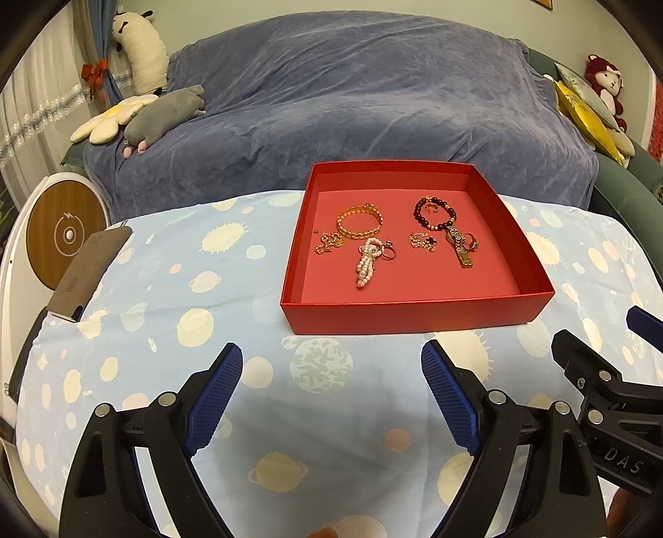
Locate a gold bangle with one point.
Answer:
[358, 222]

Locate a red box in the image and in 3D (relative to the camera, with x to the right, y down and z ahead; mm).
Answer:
(414,316), at (65, 30, 195)

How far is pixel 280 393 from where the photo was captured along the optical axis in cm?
19.2

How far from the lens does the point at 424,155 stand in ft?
2.274

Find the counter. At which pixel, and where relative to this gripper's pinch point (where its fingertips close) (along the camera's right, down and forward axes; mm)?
(136, 289), offset (-268, -19, 147)

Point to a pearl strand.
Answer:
(366, 265)

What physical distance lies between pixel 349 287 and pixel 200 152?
2.579ft

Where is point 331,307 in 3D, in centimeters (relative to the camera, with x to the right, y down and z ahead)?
(-0.1, 2.2, 18.9)

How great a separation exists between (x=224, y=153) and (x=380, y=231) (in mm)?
682

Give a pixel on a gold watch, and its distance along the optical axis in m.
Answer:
(461,248), 0.273 m

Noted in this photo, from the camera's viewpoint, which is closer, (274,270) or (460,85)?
(274,270)

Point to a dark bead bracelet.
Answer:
[435,213]

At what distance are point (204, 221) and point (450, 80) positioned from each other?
117.0cm

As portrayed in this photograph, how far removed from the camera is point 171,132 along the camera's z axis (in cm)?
79.5

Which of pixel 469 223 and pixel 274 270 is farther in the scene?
pixel 469 223

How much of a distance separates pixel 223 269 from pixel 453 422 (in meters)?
0.283

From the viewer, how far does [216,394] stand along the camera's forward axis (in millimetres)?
81

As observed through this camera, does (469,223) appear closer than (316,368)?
No

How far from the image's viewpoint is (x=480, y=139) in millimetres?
644

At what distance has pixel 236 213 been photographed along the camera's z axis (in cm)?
36.2

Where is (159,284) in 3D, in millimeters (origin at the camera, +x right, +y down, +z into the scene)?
(-226, 7, 280)

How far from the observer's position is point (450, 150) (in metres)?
0.673

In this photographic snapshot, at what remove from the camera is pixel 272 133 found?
694 millimetres
